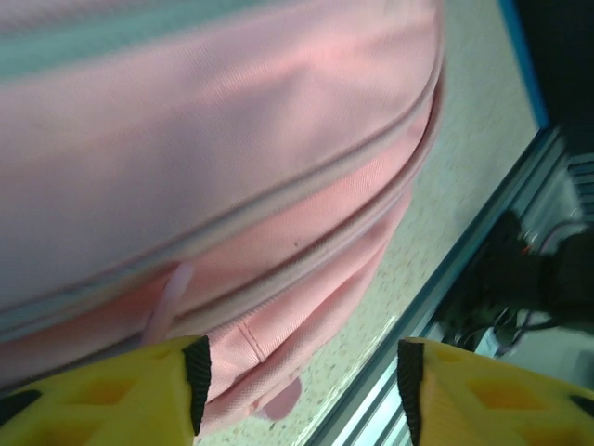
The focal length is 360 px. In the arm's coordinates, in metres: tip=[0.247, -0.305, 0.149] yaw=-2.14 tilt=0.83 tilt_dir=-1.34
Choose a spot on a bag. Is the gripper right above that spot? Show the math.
Bag: at (236, 143)
Where the gripper would land: (232, 328)
Offset right in the image: about -0.009 m
Offset up in the image: about 0.060 m
Image right, in the arm's axes = (cos(yaw), sin(yaw)) = (cos(-2.14), sin(-2.14)) = (-0.539, -0.842)
Image up, in the arm's axes = (-sin(yaw), cos(yaw)) = (0.842, -0.539)
Move = offset right * image right + offset up * image up = -0.009 * (-0.539, -0.842) + 0.060 * (0.842, -0.539) = (0.055, -0.025) m
Target = tip + move = (0.247, -0.305) + (0.055, -0.025) = (0.302, -0.330) m
Length of the move = sqrt(0.055^2 + (-0.025)^2) = 0.060 m
Lined up (within 0.02 m)? 0.060 >= 0.02, so no
